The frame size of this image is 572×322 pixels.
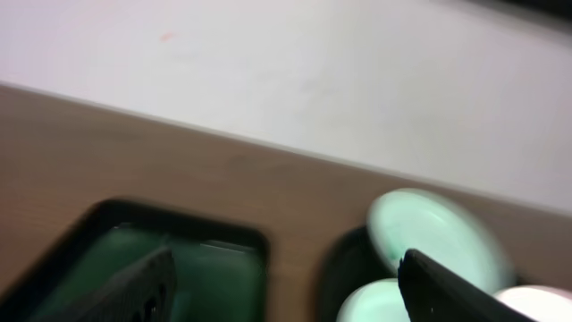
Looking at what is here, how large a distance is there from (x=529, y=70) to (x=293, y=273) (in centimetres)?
62.8

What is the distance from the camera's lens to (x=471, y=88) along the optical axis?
59.2 cm

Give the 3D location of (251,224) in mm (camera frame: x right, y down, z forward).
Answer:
(-49, 84, 386)

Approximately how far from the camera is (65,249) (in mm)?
250

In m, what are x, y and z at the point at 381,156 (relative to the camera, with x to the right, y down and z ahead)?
(0.209, -0.012, 0.655)

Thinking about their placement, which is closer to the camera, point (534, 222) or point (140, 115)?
point (140, 115)

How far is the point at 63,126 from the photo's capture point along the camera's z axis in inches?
18.76

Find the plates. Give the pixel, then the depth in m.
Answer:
(429,233), 0.433 m

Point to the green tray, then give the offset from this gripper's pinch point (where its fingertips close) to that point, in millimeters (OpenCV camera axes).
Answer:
(206, 277), offset (-82, 85, 199)

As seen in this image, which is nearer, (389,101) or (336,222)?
(336,222)

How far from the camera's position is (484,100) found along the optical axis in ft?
1.992

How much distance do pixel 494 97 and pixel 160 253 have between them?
721 millimetres

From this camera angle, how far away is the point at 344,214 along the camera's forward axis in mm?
470

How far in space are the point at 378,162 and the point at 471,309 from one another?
0.626 meters

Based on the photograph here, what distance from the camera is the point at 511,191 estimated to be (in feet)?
2.402

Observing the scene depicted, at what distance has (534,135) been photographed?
2.157ft

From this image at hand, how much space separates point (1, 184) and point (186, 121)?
11.88 inches

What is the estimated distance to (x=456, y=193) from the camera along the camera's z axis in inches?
26.00
